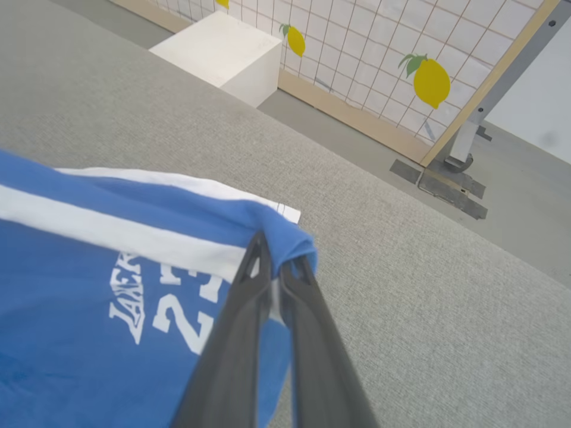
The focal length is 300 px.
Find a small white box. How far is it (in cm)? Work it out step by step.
Location: (220, 49)
Endpoints: (184, 29), (277, 78)
Apparent size = sqrt((277 - 184)^2 + (78 - 29)^2) = 105 px
Physical size ≈ 27.3 cm
Depth = focal length * physical size / apparent size = 300 * 27.3 / 105 = 78.0 cm
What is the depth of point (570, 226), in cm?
72.5
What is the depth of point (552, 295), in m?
0.237
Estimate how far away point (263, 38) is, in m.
0.760
